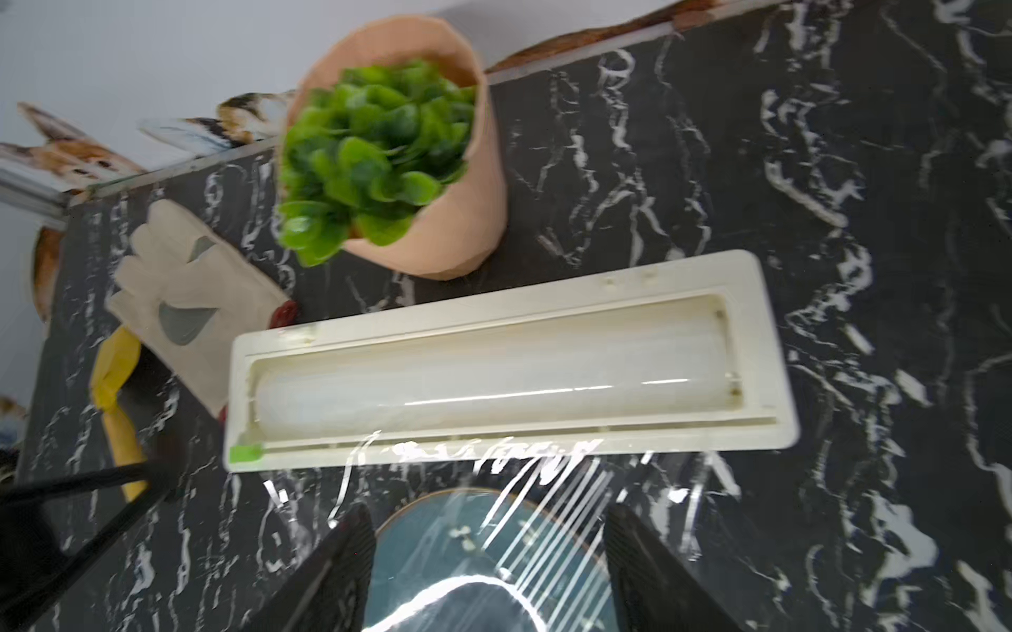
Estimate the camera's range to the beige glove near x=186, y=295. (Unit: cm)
Approximately 39.0cm
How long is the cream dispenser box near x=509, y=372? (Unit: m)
Approximately 0.365m
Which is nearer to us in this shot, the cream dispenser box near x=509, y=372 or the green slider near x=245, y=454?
The cream dispenser box
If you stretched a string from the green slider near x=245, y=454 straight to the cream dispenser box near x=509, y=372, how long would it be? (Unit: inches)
Approximately 8.4in
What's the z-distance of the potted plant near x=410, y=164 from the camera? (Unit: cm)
Approximately 17.9cm
